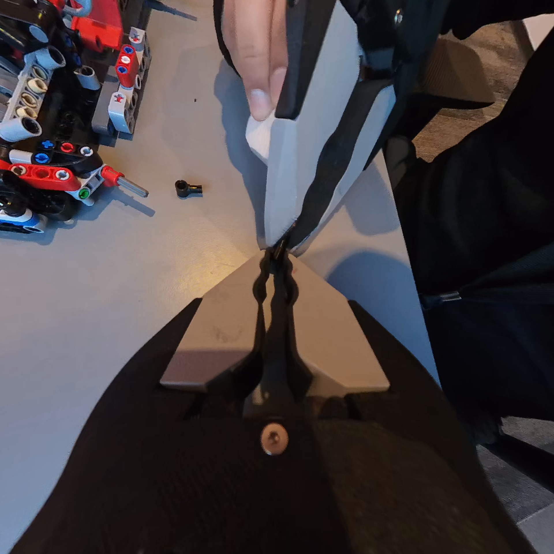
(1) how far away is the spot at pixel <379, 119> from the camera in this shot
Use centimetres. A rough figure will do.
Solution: 13 cm or so.
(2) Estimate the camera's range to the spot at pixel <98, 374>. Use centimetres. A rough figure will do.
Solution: The spot at pixel <98, 374> sits about 12 cm away.
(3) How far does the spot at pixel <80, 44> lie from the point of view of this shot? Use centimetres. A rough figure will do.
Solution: Close to 13 cm.
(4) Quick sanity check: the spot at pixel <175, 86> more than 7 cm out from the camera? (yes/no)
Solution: Yes
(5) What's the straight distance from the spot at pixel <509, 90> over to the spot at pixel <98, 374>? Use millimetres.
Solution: It comes to 2687 mm.
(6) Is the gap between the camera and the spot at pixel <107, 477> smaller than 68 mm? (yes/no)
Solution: Yes
